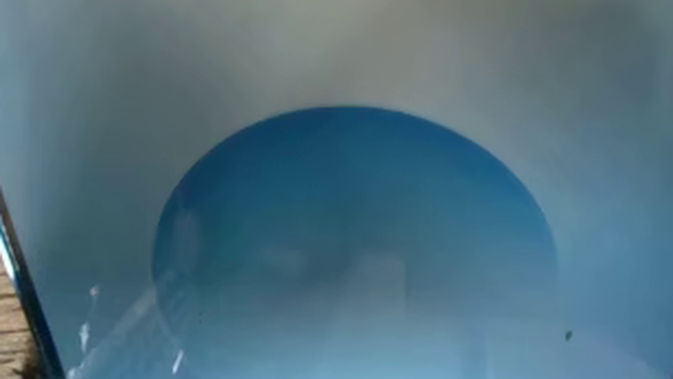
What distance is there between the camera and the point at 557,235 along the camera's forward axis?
7.1 cm

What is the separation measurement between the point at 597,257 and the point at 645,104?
0.02 meters

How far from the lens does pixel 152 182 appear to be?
0.07 m

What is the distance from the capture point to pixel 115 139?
0.07 m

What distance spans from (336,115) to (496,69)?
0.01 m

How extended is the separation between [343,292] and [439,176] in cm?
1.7

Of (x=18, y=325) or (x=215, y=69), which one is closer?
(x=215, y=69)

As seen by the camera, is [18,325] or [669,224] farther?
[18,325]

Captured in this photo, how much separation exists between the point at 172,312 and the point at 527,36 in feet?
0.16

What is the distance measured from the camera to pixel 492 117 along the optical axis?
0.07 m

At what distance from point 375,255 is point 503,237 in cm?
1.3

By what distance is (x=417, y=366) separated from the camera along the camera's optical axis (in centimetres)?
8.1

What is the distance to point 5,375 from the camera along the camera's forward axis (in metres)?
0.10

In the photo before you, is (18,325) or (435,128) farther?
(18,325)

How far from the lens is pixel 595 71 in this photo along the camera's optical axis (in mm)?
62

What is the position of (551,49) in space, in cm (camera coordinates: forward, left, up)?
(6.2, -1.9, 1.2)

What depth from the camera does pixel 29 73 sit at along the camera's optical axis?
2.72 inches

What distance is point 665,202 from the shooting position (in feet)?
0.22

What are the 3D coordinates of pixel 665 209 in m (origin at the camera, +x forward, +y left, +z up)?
(0.069, -0.033, -0.002)

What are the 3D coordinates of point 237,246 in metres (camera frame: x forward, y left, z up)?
(0.076, 0.010, -0.006)
